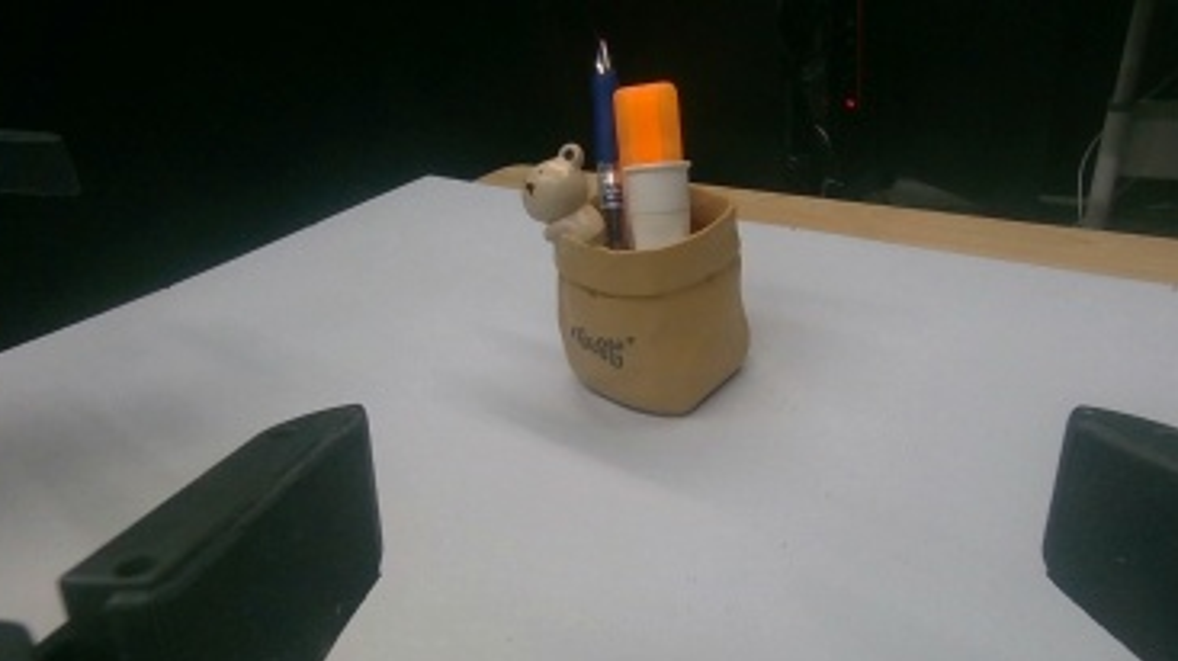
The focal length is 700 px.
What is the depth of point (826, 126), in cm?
186.5
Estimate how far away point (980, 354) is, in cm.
30.2
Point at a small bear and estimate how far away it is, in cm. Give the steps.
Location: (560, 206)
Opposite edges: (528, 208), (590, 190)
Apparent size = √((590 - 528)² + (208 - 190)²) = 65 px
Physical size ≈ 2.5 cm
Distance = focal length · physical size / apparent size = 700 · 2.5 / 65 = 26.9 cm
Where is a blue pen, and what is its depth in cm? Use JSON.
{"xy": [605, 78], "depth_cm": 30.2}
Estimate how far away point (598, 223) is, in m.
0.28
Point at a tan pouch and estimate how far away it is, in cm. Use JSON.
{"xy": [649, 303], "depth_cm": 26.6}
